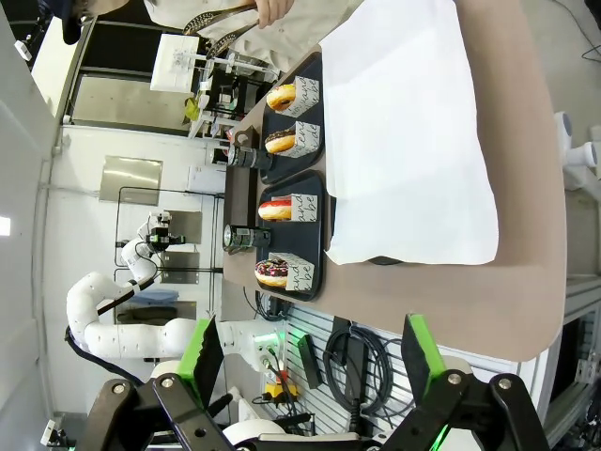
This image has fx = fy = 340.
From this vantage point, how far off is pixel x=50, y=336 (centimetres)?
335.3 cm or so.
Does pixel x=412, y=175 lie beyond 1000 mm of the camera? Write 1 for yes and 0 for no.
0
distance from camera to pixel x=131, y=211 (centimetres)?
390.1 cm or so.
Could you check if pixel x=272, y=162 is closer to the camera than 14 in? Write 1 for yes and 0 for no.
0
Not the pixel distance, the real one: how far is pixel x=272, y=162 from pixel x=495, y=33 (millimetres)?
I'd say 651 mm.
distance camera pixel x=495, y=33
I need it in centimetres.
Its depth is about 31.3 cm.
